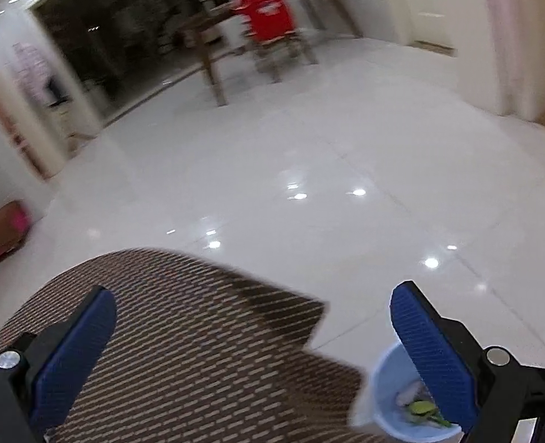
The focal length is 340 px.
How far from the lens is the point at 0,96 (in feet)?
10.252

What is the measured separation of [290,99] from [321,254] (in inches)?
60.60

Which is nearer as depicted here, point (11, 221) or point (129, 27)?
point (11, 221)

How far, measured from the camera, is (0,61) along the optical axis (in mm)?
3088

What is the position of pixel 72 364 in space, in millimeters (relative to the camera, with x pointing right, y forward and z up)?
(-52, 74, -39)

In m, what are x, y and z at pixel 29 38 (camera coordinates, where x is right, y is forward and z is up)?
(-3.302, 3.336, 2.446)

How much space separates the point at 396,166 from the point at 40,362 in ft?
5.170

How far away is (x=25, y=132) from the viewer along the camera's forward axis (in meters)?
3.473

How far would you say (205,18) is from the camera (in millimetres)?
2695

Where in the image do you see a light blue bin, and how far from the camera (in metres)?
[389,395], 0.734 metres

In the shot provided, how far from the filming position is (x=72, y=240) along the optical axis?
2.261m

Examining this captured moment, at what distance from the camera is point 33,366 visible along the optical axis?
6.2 centimetres

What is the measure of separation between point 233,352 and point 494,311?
919mm

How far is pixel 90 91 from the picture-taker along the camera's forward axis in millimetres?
4444

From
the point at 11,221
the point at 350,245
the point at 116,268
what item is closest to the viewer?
the point at 116,268

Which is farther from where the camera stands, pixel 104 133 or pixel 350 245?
pixel 104 133

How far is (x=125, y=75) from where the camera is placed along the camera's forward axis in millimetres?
4868

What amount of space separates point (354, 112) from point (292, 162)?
0.530 metres
